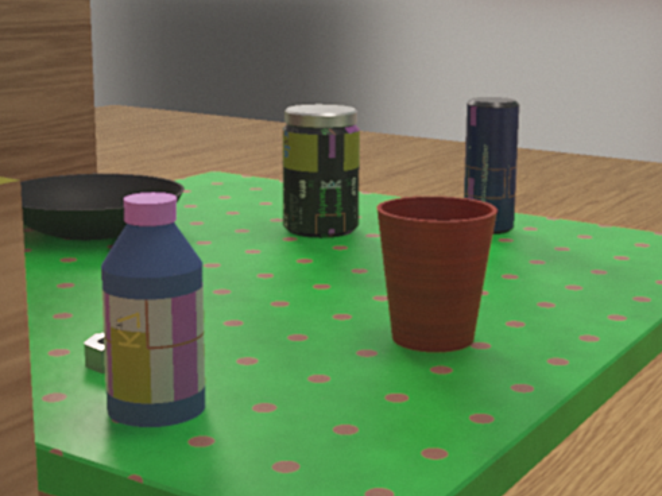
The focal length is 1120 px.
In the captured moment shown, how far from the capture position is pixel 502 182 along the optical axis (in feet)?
3.650

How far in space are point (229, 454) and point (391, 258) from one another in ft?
0.697

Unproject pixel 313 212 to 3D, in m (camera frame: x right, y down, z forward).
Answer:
(-0.017, -0.035, 1.098)

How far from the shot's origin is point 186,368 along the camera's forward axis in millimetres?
664

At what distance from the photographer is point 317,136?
3.541 feet

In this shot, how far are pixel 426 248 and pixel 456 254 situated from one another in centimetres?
2.1

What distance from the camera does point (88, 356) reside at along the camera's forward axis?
75.5 centimetres

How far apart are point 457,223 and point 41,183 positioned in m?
0.581

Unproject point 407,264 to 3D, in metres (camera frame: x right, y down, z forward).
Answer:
(0.053, 0.012, 0.772)

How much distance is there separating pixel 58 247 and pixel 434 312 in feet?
1.453

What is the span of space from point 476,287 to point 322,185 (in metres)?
0.337

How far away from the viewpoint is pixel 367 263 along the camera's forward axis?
101.9cm

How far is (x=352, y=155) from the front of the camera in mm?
1100

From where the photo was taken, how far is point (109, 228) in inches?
41.98

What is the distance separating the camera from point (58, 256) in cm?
103.7

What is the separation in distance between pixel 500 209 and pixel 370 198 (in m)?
0.216

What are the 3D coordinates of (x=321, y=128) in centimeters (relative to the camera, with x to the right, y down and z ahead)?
(-0.9, -11.5, 108.2)

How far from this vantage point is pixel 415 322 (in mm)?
785
